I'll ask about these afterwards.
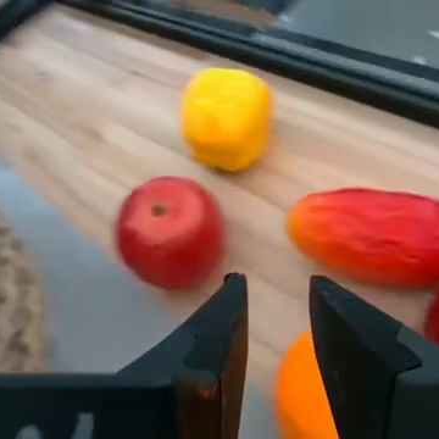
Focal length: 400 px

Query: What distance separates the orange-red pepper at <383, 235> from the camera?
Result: around 23.3 centimetres
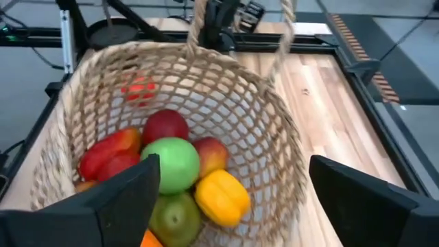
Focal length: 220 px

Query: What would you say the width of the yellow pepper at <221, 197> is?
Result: around 7.9 centimetres
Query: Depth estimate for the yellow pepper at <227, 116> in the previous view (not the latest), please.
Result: around 30.8 centimetres
